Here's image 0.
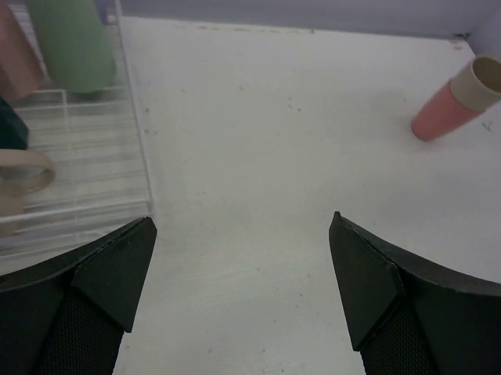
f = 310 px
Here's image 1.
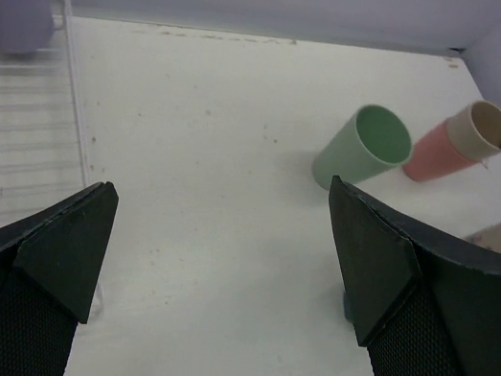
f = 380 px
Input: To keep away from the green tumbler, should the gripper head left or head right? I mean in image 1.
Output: Left
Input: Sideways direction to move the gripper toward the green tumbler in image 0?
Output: Left
